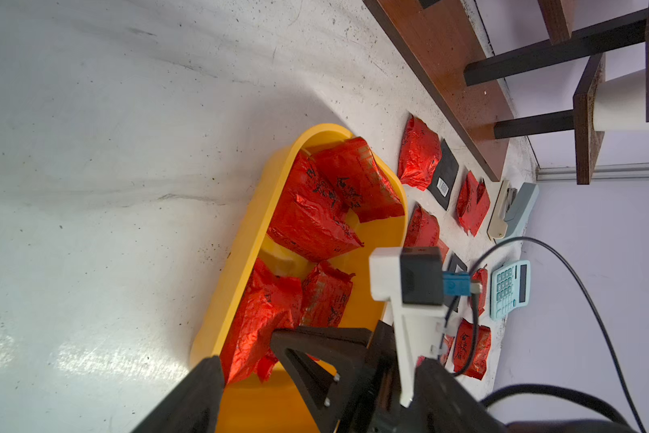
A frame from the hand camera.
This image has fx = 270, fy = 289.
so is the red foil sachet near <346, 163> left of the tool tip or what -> Nope.
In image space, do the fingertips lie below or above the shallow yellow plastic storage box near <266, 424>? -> Above.
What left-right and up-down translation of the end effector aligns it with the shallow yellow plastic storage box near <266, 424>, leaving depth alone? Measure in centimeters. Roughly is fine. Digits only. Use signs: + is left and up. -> (+5, -16)
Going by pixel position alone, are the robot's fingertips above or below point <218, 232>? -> Below.
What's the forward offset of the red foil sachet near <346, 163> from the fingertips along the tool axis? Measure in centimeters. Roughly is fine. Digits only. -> 18
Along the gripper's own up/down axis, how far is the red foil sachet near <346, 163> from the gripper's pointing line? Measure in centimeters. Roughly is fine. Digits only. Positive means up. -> +2
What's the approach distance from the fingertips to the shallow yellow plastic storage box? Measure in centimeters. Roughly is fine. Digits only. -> 7
